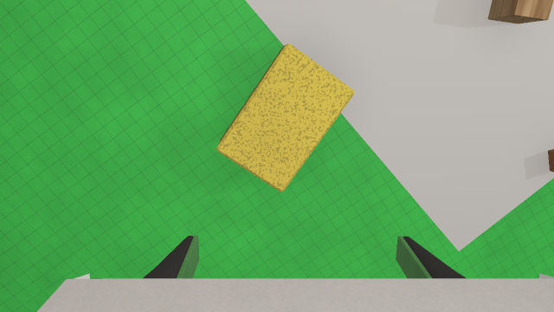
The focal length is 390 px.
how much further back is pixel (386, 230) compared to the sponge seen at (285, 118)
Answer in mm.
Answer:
66mm
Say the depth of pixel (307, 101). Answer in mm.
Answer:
296mm
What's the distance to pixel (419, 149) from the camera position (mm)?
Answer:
346mm
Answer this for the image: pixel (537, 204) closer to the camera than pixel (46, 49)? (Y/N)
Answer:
N
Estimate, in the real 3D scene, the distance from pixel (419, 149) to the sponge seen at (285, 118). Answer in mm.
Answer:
131mm
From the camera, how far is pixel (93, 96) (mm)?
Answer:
322mm
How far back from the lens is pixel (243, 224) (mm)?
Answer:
356mm
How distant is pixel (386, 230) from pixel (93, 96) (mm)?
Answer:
283mm
